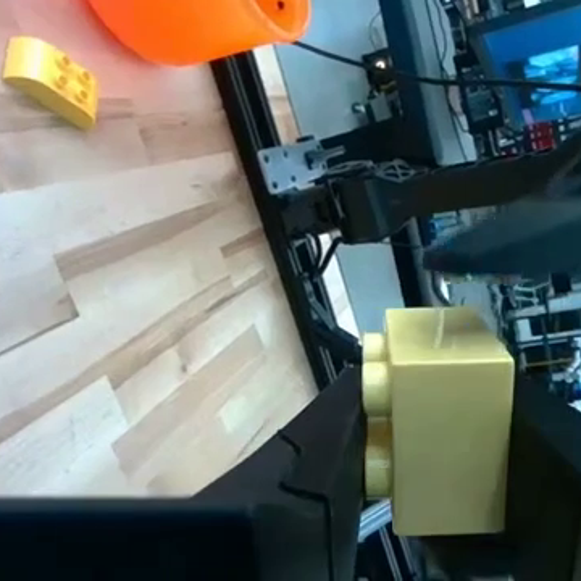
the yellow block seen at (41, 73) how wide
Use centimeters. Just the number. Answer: 3.7
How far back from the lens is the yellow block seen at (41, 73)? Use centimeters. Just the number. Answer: 33.2
